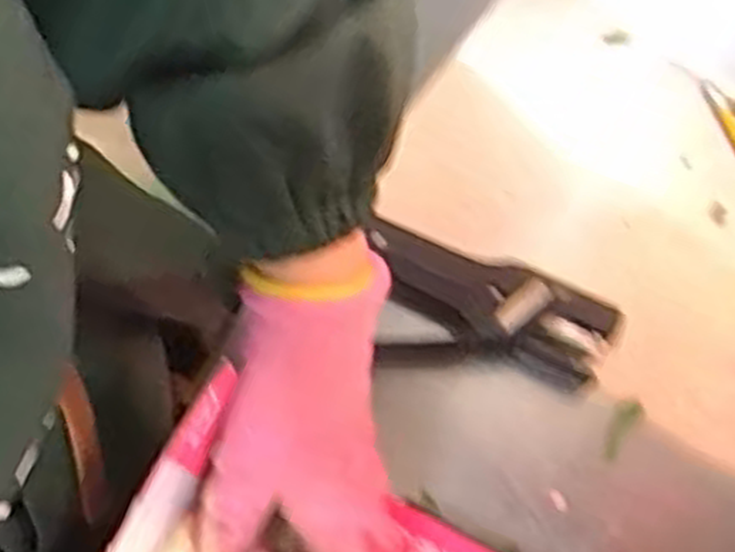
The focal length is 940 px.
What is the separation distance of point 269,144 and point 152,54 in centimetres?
5.0

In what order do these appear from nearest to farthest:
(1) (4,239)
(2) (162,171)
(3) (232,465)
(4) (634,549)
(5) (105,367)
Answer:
(1) (4,239)
(2) (162,171)
(3) (232,465)
(5) (105,367)
(4) (634,549)

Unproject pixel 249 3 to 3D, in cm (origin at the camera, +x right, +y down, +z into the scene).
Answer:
(-3.9, -8.9, 31.1)

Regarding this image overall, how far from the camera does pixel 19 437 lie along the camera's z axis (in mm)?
283

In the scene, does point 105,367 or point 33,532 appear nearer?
point 33,532

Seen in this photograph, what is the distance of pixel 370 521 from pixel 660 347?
0.794 ft

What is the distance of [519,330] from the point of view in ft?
1.858

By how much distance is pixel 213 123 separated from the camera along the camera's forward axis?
1.037 ft

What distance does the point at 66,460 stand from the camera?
38.3cm

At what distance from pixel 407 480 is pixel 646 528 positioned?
140 millimetres

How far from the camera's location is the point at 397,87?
1.111 ft

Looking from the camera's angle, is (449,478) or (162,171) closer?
(162,171)

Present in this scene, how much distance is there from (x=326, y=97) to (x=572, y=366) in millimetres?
299

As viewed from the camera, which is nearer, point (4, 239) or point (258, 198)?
point (4, 239)

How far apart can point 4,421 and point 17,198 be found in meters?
0.084

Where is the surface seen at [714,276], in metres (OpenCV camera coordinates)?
(0.218, 0.000, 0.591)

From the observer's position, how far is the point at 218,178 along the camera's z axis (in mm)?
337

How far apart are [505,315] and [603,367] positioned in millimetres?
68

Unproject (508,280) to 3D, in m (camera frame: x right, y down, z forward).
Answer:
(0.085, 0.003, 0.570)

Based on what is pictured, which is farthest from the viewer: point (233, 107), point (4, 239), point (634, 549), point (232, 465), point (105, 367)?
point (634, 549)

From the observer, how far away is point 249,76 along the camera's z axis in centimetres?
30.6

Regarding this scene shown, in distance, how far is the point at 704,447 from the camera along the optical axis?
562 millimetres

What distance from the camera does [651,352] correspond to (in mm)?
572
